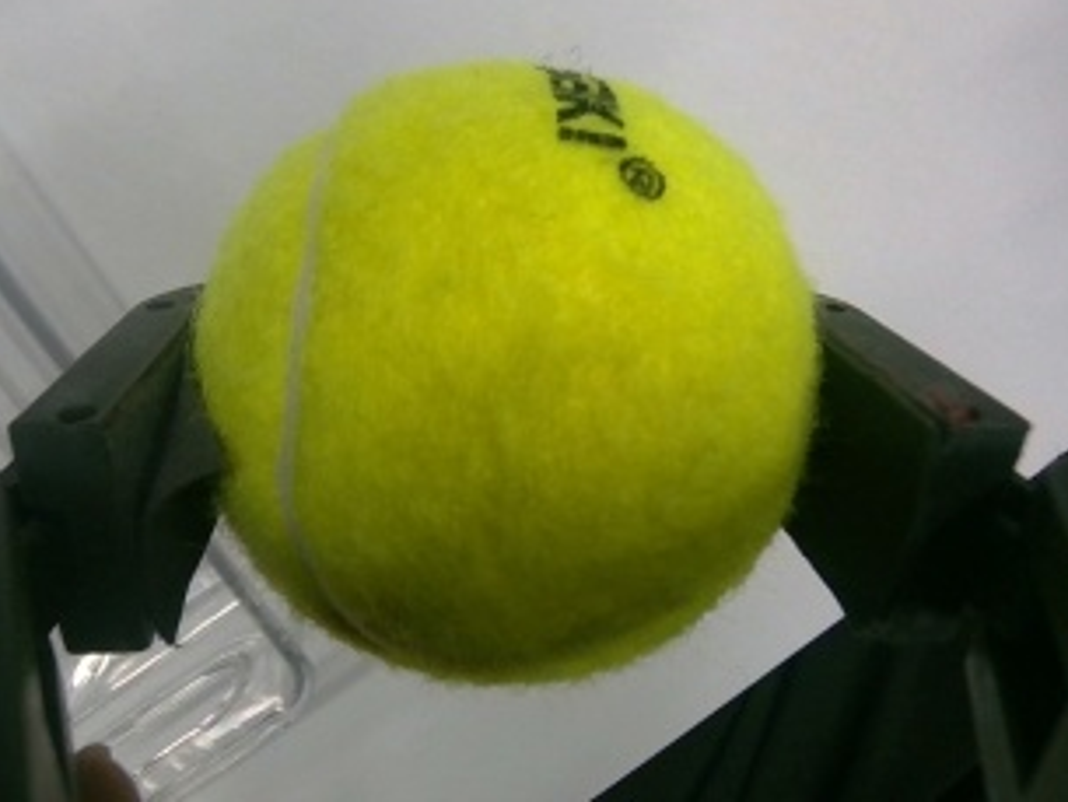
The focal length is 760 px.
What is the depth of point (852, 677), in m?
0.270
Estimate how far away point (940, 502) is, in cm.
6.5
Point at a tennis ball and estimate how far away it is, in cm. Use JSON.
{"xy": [502, 341], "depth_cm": 5.7}
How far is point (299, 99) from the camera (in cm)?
21.0
